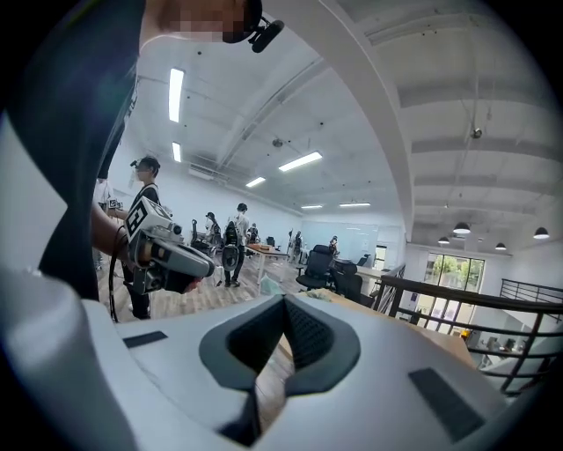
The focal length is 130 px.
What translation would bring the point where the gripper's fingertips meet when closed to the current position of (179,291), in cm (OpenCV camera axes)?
(-17.4, 5.7, 7.3)

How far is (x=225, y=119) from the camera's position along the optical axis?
2.460m

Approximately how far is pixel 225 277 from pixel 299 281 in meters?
1.605

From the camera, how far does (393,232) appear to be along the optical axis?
14.838 ft

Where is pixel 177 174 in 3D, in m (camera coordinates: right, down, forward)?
(-4.013, -1.957, 3.984)

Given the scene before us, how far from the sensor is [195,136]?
3031 millimetres

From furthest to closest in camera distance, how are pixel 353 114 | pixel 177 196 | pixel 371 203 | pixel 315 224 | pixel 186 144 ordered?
pixel 315 224
pixel 371 203
pixel 177 196
pixel 186 144
pixel 353 114

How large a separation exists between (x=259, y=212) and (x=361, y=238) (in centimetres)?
469.8

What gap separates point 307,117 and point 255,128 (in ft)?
4.007

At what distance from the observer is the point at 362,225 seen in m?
5.376

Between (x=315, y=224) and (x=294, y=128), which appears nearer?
(x=294, y=128)

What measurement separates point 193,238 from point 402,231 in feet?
25.251

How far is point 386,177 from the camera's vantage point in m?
3.731

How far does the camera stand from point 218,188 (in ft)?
16.123

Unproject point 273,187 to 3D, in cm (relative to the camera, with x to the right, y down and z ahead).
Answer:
(-53.6, -190.7, 616.8)

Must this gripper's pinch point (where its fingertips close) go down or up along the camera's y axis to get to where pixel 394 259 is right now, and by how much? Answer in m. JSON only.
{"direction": "down", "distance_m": 1.233}

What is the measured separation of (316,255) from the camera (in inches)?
114.90

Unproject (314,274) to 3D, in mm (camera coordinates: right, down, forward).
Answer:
(661, 1038, 2777)

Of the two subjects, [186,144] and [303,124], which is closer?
[303,124]

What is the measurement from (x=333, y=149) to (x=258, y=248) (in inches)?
133.87

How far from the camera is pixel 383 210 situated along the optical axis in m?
4.898

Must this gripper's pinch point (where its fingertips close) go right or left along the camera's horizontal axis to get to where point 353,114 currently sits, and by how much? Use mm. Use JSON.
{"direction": "right", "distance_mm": 1400}

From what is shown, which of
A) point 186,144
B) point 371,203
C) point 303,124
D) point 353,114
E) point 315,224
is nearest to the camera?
point 353,114

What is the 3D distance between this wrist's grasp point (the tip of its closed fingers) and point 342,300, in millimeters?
1145

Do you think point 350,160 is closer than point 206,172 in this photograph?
Yes

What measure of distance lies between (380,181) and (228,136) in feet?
17.409

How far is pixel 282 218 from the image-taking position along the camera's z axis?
6.505 m
